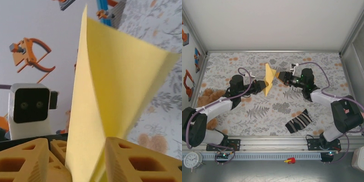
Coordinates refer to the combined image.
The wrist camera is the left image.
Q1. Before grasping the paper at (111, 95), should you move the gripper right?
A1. yes

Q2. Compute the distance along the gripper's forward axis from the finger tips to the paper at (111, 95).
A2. 3.1 centimetres

